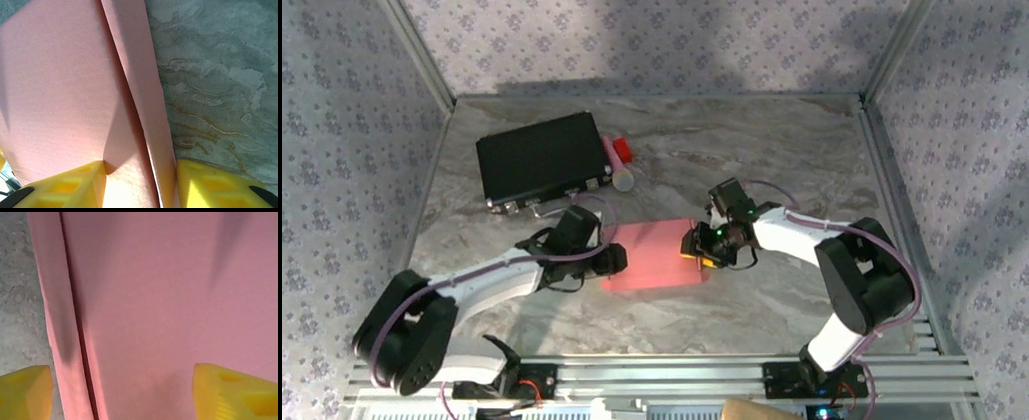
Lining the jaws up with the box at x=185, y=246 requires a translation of 30 mm right and 27 mm up.
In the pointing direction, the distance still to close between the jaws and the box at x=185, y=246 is 56 mm.
